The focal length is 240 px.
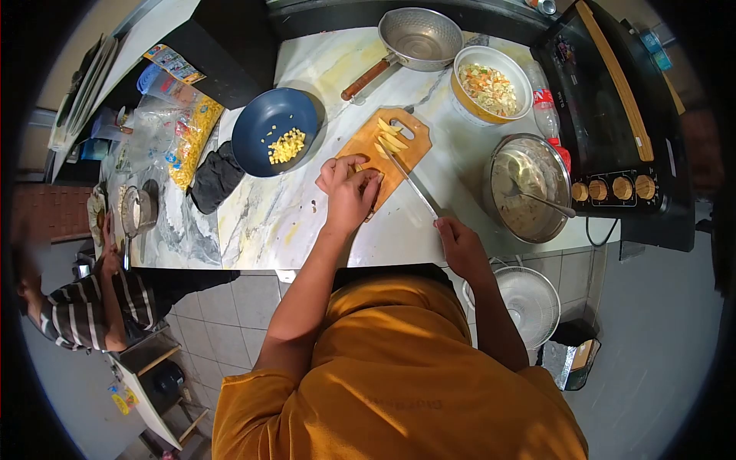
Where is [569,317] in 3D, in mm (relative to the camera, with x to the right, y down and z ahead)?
(1635, 666, 1343)

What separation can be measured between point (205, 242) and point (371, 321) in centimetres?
45.8

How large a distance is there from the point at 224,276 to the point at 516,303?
1.590 meters

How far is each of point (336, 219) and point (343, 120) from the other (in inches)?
8.82

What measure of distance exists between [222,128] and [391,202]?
1.521 feet

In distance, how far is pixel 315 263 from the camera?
385 millimetres

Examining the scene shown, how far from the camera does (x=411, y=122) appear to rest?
433 millimetres

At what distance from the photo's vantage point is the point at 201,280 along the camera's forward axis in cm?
88.5

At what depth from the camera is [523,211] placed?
435mm

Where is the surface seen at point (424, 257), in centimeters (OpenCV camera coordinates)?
(10.7, 4.0, 46.6)

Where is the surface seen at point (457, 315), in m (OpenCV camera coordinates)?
(0.168, 0.153, 0.423)

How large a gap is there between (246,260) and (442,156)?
48.6 cm

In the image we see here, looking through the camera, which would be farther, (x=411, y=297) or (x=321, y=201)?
(x=321, y=201)

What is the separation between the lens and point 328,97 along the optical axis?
0.445 metres

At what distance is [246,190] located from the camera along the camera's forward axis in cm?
47.2

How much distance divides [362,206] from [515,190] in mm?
331

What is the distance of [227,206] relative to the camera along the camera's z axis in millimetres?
479

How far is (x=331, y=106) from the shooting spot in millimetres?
447

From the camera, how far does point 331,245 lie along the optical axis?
0.390 metres
